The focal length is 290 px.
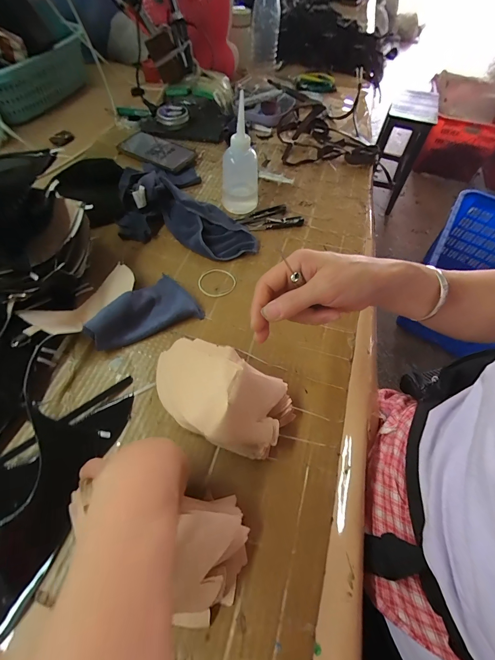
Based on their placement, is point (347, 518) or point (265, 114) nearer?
point (347, 518)

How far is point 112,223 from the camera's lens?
1.638ft

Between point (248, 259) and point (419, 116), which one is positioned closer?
point (248, 259)

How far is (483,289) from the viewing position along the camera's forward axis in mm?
306

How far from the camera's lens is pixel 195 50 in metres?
0.649

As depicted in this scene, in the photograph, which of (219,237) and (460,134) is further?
(460,134)

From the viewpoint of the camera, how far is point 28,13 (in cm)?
64.1

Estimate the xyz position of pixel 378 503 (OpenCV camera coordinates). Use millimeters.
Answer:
(139, 184, 309)

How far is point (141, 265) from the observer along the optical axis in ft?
1.506

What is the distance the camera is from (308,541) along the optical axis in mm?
284

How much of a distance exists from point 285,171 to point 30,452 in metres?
0.628

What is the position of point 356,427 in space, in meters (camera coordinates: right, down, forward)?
(0.132, 0.117, 0.351)

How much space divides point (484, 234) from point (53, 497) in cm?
188.0

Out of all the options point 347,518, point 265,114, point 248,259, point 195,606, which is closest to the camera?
point 195,606

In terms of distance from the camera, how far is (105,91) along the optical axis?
2.456ft

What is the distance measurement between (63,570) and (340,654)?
255mm

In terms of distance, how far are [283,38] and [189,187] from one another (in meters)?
0.682

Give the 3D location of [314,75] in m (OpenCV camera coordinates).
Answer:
(0.192, -0.730, 0.831)

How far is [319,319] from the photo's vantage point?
10.83 inches

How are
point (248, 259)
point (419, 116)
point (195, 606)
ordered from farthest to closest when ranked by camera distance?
point (419, 116), point (248, 259), point (195, 606)

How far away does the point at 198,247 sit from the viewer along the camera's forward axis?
47.2 cm

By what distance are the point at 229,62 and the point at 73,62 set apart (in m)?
0.401

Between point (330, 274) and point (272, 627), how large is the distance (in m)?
0.309
